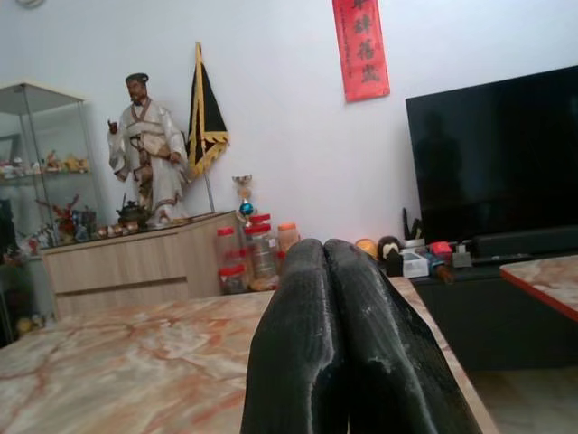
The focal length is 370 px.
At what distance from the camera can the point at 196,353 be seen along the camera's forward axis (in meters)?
0.58

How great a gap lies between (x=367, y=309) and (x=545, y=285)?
2.368ft

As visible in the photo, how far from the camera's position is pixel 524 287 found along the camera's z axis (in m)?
0.68

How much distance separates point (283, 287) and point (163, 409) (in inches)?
17.91

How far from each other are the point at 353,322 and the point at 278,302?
0.01m

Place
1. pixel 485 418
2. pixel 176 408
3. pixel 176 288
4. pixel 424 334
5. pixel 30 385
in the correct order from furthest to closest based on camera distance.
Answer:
1. pixel 176 288
2. pixel 30 385
3. pixel 176 408
4. pixel 485 418
5. pixel 424 334

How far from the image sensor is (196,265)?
1285mm

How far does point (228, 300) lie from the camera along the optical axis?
0.86 meters

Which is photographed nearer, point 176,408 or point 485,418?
point 485,418

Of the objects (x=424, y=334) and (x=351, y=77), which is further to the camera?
(x=351, y=77)

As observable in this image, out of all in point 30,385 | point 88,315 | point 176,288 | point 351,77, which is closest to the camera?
point 30,385

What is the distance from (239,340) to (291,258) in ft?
1.87

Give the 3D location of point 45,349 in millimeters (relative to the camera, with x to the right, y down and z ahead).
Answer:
(-488, 278, 735)

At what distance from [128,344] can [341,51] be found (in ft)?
4.74

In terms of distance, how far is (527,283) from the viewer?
0.66 m

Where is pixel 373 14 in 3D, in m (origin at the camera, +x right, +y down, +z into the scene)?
(0.369, -0.854, 1.587)

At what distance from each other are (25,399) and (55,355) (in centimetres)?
16.7

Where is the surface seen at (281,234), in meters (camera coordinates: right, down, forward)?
(-0.030, 0.096, 1.515)

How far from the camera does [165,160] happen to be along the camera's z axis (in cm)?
155.1

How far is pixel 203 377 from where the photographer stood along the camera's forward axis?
505 mm

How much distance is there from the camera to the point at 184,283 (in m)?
1.22

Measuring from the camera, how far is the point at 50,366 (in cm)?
63.6

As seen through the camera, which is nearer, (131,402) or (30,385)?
(131,402)
